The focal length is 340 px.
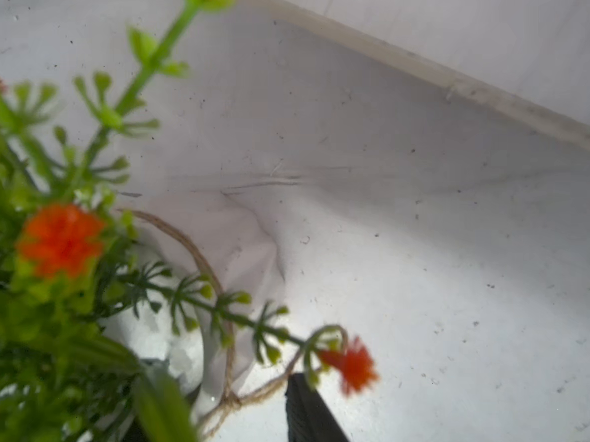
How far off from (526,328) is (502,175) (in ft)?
0.204

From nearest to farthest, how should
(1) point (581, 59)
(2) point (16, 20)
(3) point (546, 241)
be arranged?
(1) point (581, 59)
(3) point (546, 241)
(2) point (16, 20)

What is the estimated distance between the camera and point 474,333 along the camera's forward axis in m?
0.171

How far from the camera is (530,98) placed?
0.098 meters

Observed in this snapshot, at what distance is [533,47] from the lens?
3.78 inches

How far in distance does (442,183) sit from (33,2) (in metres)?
0.259

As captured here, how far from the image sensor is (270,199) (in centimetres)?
17.6

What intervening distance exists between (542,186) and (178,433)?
163 mm

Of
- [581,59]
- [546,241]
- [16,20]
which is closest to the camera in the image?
[581,59]

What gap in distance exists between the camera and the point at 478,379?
0.569ft

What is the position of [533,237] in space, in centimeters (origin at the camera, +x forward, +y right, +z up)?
(16.3, 9.7, -0.6)

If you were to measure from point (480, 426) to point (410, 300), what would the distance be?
60mm

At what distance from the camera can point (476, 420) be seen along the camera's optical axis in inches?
6.92

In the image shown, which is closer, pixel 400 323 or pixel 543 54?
pixel 543 54

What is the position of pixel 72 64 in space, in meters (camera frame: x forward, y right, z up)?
(0.183, -0.139, 0.092)

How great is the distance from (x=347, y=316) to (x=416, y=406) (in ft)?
0.161

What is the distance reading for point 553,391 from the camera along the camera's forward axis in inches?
6.69

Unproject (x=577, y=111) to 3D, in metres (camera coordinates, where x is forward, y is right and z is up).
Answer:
(0.097, 0.068, 0.026)

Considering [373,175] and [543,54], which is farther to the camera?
[373,175]

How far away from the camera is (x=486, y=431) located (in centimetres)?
17.6

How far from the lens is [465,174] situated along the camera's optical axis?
0.535 feet
